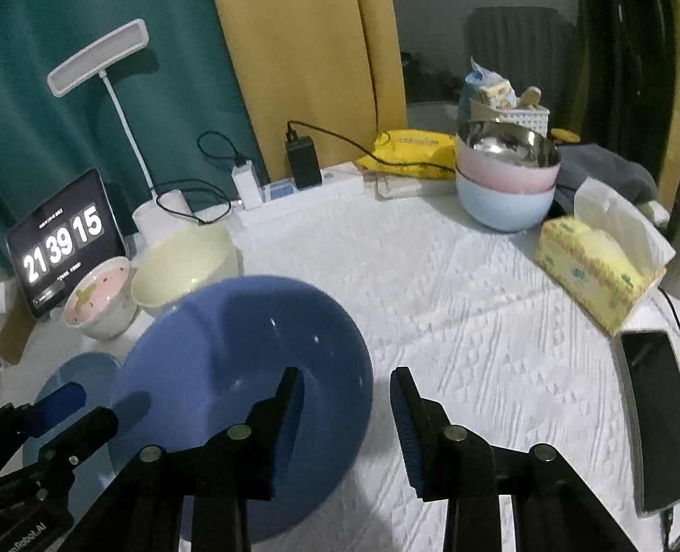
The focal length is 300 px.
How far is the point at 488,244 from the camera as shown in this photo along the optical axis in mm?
303

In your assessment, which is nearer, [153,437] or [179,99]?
[153,437]

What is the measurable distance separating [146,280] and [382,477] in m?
0.294

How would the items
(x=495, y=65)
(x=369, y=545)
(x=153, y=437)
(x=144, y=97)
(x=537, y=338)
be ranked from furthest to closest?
1. (x=495, y=65)
2. (x=144, y=97)
3. (x=537, y=338)
4. (x=153, y=437)
5. (x=369, y=545)

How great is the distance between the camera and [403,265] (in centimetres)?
30.5

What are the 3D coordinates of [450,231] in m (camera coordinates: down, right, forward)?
(-0.052, 0.127, 0.331)

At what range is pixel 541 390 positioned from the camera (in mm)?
177

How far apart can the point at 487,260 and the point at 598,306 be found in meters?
0.126

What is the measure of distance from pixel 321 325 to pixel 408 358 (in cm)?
8.5

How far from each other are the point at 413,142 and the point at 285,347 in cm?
32.6

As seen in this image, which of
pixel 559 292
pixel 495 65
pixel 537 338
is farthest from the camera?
pixel 495 65

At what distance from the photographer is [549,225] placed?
9.23 inches

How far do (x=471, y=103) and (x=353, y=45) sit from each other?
196 mm

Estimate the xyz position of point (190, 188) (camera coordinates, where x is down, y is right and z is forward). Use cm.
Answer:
(-14.7, -24.7, 44.7)

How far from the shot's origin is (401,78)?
0.367 meters

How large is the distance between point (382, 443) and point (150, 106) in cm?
50.2

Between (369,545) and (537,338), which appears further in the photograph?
(537,338)

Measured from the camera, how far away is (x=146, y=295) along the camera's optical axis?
269 mm

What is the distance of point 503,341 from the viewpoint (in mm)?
217

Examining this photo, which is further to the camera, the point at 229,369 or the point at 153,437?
the point at 229,369

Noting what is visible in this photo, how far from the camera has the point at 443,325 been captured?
0.797 feet

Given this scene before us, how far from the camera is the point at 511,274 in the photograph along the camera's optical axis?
265 mm

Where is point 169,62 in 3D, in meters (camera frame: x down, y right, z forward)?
(-0.313, -0.246, 0.305)
